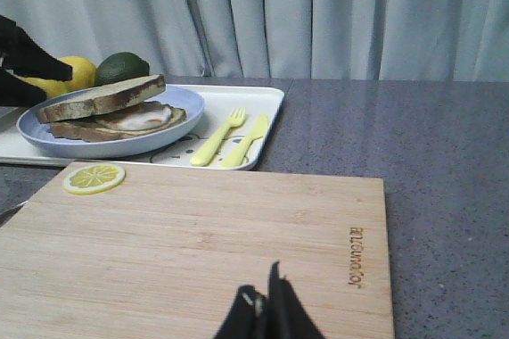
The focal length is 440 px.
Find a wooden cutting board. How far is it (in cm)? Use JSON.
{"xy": [110, 286], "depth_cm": 31.2}
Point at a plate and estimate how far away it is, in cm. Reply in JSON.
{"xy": [185, 99], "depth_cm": 61.8}
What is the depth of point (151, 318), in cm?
28.7
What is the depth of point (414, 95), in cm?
66.1
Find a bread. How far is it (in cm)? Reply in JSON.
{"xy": [110, 97], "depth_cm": 48.6}
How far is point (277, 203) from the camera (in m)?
0.39
